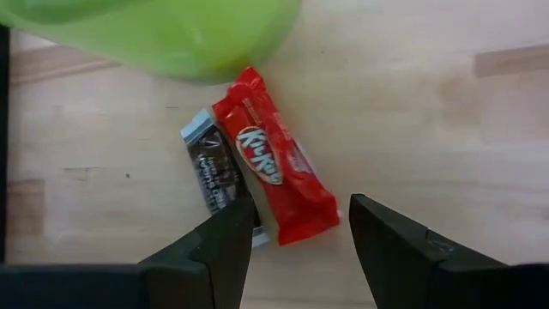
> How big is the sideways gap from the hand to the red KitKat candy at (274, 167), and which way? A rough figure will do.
Estimate: 1 centimetre to the left.
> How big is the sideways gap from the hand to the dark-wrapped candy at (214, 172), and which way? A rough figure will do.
Estimate: 4 centimetres to the left.
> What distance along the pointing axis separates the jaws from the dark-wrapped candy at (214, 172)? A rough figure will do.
4 centimetres.
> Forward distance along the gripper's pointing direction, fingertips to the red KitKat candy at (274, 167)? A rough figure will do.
About 3 centimetres, forward only.
